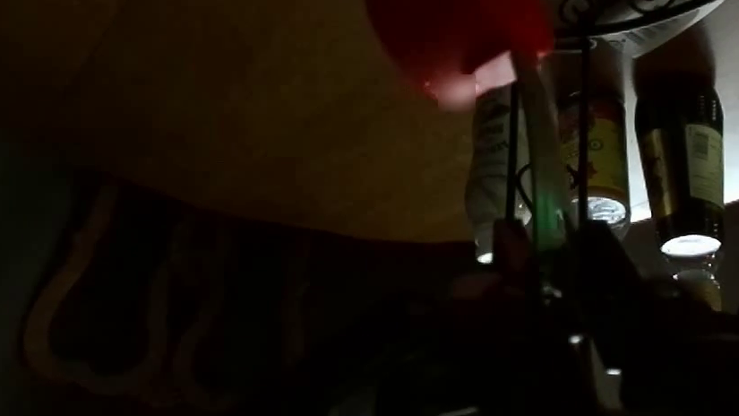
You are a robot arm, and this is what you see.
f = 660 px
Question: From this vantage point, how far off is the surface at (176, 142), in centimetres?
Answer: 78.2 centimetres.

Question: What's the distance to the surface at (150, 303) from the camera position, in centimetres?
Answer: 125.3 centimetres.

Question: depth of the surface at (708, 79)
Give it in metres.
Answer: 0.539 metres.

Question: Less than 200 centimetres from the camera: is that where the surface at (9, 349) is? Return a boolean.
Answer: True

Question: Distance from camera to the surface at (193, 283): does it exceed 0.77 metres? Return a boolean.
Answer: True

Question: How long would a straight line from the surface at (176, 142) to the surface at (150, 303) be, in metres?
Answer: 0.562 metres.

